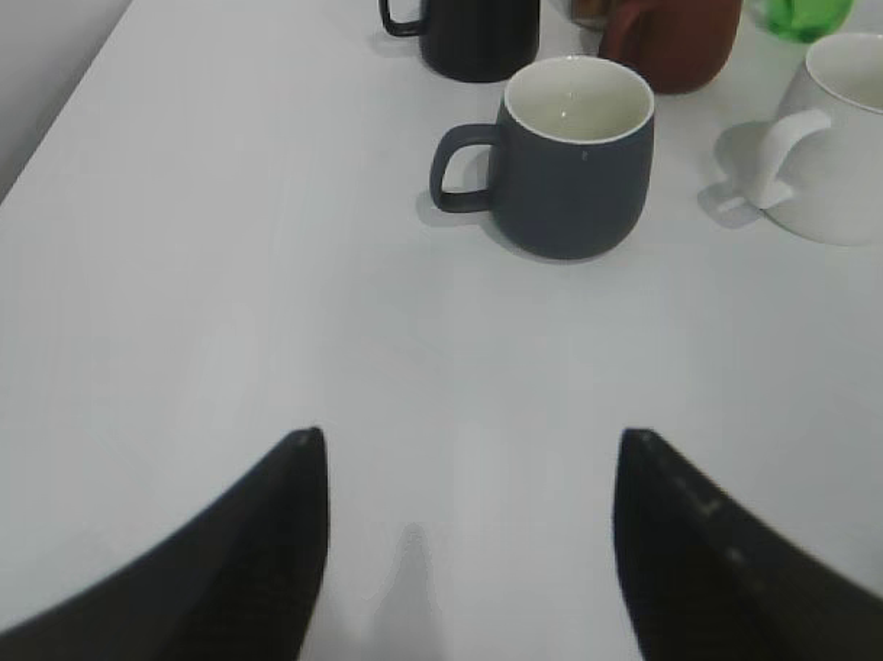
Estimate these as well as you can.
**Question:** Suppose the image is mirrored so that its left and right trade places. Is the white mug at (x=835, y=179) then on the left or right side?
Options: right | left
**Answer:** left

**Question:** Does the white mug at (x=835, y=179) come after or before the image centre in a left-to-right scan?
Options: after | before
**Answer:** after

